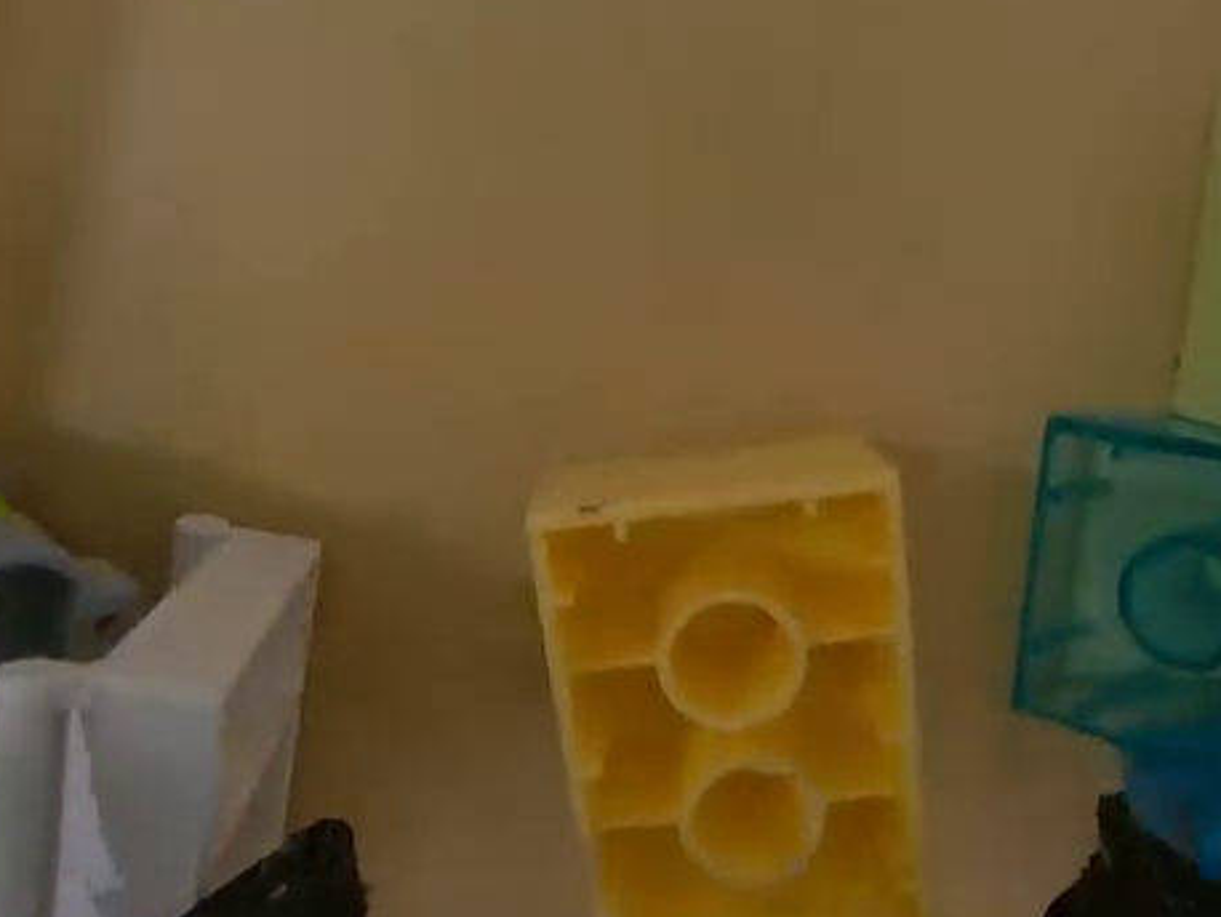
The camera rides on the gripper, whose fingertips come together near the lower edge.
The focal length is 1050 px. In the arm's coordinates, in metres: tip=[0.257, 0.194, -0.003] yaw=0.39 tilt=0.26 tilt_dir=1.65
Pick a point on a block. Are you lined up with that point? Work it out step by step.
Block: pixel (726, 627)
Spot straight below the gripper: (712, 859)
Error right in the image: about 0.002 m
Error up in the image: about 0.021 m
Image right, in the arm's axes = (cos(yaw), sin(yaw)) = (cos(0.39), sin(0.39)) = (0.925, 0.380)
Image up, in the arm's axes = (-sin(yaw), cos(yaw)) = (-0.380, 0.925)
Move = error right * image right + error up * image up = 0.002 * (0.925, 0.380) + 0.021 * (-0.380, 0.925) = (-0.006, 0.020) m
New position = tip + move = (0.257, 0.194) + (-0.006, 0.020) = (0.251, 0.214) m
Length of the move = sqrt((-0.006)^2 + 0.020^2) = 0.021 m
Lined up (within 0.02 m)? 0.021 >= 0.02, so no
